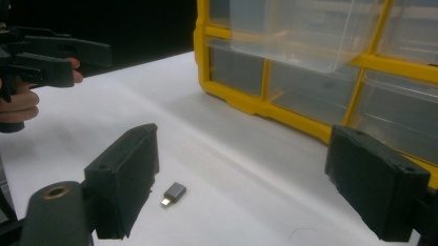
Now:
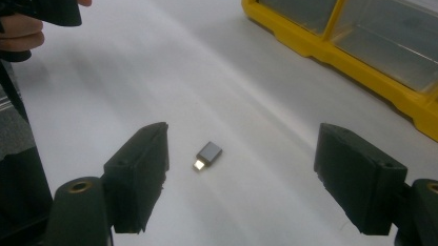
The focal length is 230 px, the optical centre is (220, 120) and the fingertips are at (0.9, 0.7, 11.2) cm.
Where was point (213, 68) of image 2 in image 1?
[178, 130]
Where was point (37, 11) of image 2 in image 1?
[43, 77]
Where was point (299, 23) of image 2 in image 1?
[244, 91]
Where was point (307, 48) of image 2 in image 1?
[252, 108]
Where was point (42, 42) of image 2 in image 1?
[36, 114]
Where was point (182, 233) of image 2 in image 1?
out of view
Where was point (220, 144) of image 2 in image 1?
[184, 183]
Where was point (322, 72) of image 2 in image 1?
[266, 124]
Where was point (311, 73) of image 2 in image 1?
[257, 125]
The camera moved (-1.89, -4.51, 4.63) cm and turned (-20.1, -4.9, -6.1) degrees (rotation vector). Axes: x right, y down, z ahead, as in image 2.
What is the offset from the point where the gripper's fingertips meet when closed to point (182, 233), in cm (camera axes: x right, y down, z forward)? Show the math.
Same point in image 1: out of view, so can't triangulate
Depth by eye ~ 16.1 cm
Right of the camera = (x - centre x) * depth / focal length = (182 - 220) * 16.1 / 230 = -2.7 cm
Down from the camera = (y - centre y) * depth / focal length = (233 - 120) * 16.1 / 230 = 7.9 cm
Offset = (right, down, depth) - fingertips = (-2.7, 7.9, 16.1) - (0.9, 0.7, 11.2) = (-3.6, 7.2, 4.9) cm
Would closing now pinch that exact spot? no
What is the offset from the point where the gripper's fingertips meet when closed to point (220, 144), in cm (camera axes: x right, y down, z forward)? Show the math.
Same point in image 1: (184, 183)
Lens distortion: small
Corrected for the turn = (184, 183) rotated by (20.1, 4.9, 6.1) degrees = (203, 98)
Parallax in y = 98 - 144 = -46 px
Pixels from centre = 98 - 120 = -22 px
Depth = (focal length * move down - pixels from centre * move ahead) / parallax = (230 * (-4.51) - (-22) * 4.63) / (-46) = (-1037.3 - (-101.86)) / (-46) = -935.44 / (-46) = 20.3 cm
Right of the camera = (x - centre x) * depth / focal length = (220 - 220) * 20.3 / 230 = 0.0 cm
Down from the camera = (y - centre y) * depth / focal length = (144 - 120) * 20.3 / 230 = 2.1 cm
Offset = (right, down, depth) - fingertips = (0.0, 2.1, 20.3) - (0.9, 0.7, 11.2) = (-0.9, 1.4, 9.1) cm
Would closing now pinch that exact spot? no
